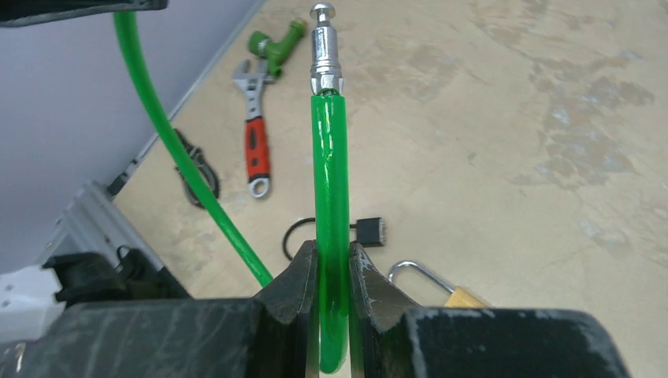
Let me know whether the surface at 549,157 is farther from the camera than 20 centimetres. Return a boolean.
true
In terms of distance to the camera, which is greater: the surface at 69,134 or the surface at 433,145?
surface at 69,134
Please tell me whether the surface at 509,135 or the surface at 109,65 is farther from the camera.
surface at 109,65
How far does the camera sit from the surface at 277,23, in cm? Leave out the unit.
60.1
How far is the surface at 42,175 from the surface at 277,23, in cm? Leave out the unit.
47.2
How much distance separates the camera from the surface at 42,175, in cm? Leave out the unit.
56.3
Q: distance between the surface at 433,145 and the surface at 109,65, in cm? Leave out the unit.
53.3
